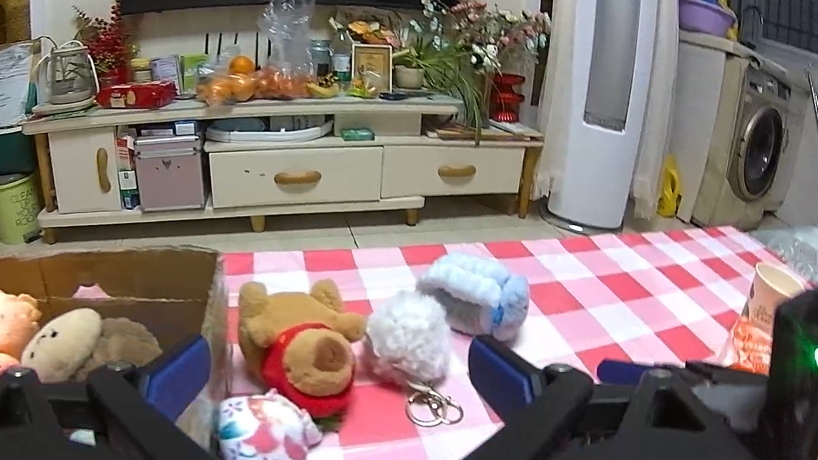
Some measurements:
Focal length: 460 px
Can the hand, opened 130 millimeters, get around the white fluffy pompom? -> yes
Find the floral fabric pouch. Give the pixel, then the depth in millimetres. -> x=264, y=429, 198 millimeters
Give a pixel on a cardboard box, and its distance along the optical axis in millimetres. -> x=110, y=276, 284 millimeters
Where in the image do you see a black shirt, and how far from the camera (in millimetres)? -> I can't find the black shirt in this picture.
